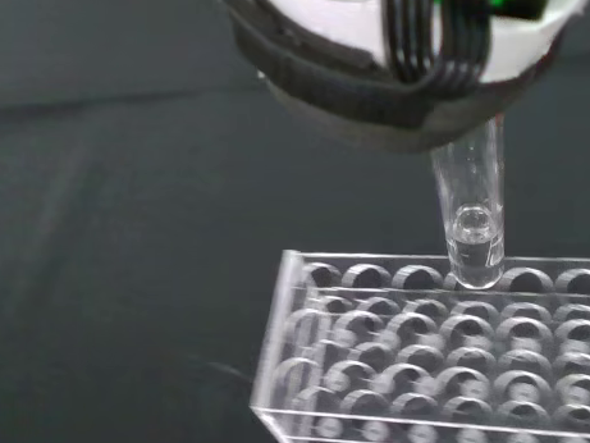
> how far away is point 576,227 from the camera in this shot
42.9 centimetres, roughly.
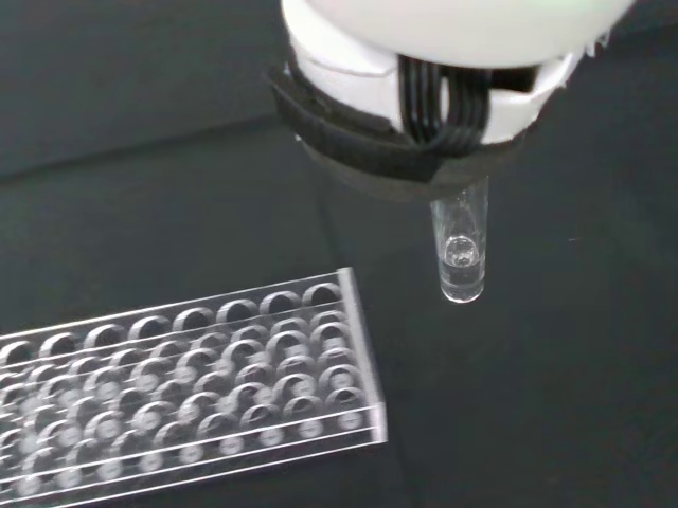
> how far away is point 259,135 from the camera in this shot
51.6 centimetres, roughly.
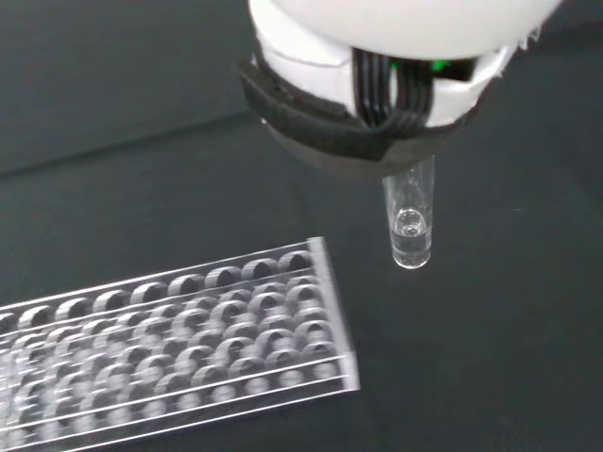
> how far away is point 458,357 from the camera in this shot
39.7 centimetres, roughly.
